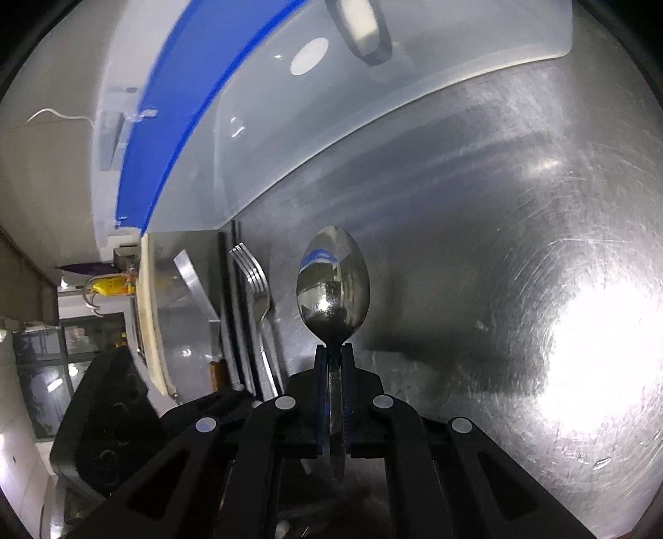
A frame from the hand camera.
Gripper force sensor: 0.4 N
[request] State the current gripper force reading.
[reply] 0.4 N
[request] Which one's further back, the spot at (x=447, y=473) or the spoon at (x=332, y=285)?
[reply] the spoon at (x=332, y=285)
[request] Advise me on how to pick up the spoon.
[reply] Grip it by the handle.
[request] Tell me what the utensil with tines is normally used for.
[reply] A fork is normally used for picking up and eating food.
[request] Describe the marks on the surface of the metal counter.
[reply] The metal is covered in fine scratches and scuffs.
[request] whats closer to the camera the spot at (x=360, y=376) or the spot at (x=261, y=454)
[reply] the spot at (x=261, y=454)
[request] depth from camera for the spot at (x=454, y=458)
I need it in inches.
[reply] approximately 2.1 inches
